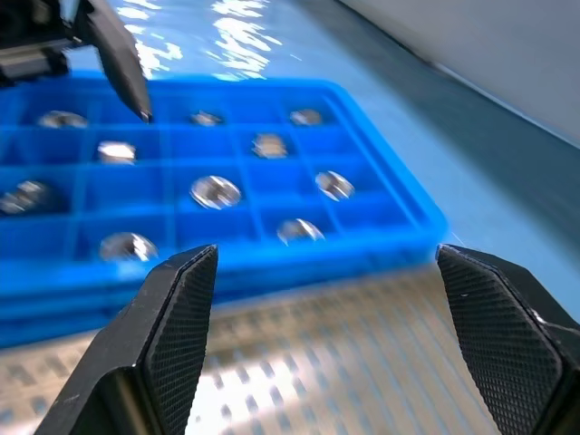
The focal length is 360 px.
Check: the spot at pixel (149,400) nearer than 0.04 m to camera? No.
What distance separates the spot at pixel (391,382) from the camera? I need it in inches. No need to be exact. About 9 in.
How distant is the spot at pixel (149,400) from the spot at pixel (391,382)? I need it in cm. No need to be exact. About 20 cm.
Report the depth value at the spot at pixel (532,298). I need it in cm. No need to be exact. About 7 cm.
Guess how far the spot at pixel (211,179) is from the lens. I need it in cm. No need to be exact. About 27 cm.
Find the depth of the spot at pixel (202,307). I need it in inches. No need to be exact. About 3 in.
